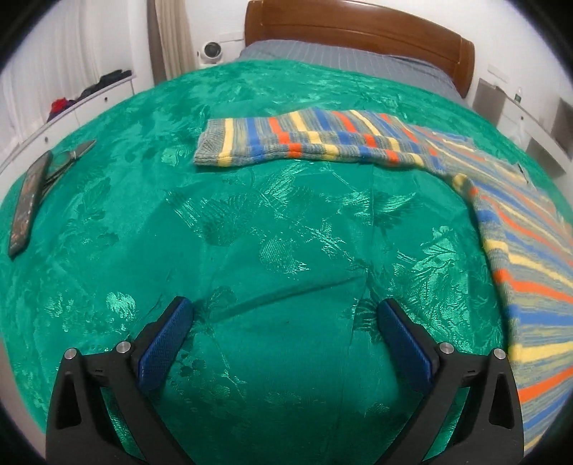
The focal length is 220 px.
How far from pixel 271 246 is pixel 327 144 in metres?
0.11

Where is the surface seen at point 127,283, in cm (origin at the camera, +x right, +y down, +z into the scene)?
(-8.3, 2.6, 9.4)

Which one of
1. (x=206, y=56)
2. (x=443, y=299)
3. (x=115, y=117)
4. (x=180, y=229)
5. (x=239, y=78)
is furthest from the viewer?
(x=206, y=56)

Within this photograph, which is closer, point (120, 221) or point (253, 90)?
point (120, 221)

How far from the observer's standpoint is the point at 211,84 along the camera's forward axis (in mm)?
377

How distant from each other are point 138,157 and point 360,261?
21.5cm

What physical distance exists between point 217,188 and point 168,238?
0.158ft

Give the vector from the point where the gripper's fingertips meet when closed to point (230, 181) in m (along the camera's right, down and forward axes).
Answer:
(-0.037, -0.072, 0.016)

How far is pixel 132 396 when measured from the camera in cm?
3.7

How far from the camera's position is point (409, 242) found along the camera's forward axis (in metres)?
0.11

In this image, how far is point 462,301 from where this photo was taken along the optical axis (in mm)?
88

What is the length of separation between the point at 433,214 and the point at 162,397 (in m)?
0.19

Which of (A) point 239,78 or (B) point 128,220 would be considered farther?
(A) point 239,78

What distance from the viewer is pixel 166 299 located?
9.2 cm

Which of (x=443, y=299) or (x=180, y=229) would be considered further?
(x=180, y=229)

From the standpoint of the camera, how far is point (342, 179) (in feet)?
0.49

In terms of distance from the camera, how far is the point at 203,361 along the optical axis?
0.07m

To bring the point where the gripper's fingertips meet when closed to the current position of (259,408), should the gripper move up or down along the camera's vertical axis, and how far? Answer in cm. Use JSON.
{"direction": "down", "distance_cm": 3.0}

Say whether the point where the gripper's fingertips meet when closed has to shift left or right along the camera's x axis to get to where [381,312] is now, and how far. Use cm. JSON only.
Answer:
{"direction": "right", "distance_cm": 4.2}

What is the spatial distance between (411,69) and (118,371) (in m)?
1.60

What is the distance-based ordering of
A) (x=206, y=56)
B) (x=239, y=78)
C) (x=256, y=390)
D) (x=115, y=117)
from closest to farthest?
1. (x=256, y=390)
2. (x=115, y=117)
3. (x=239, y=78)
4. (x=206, y=56)

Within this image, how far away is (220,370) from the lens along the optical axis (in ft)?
0.24

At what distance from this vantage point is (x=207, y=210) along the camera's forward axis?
0.422 ft

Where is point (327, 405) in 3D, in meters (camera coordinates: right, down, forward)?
(0.017, 0.065, 0.064)

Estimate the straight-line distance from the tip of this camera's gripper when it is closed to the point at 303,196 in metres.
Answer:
0.06

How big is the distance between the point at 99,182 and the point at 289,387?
0.732 ft

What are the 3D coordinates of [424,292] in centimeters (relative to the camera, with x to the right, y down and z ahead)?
(7.2, 2.9, 9.3)
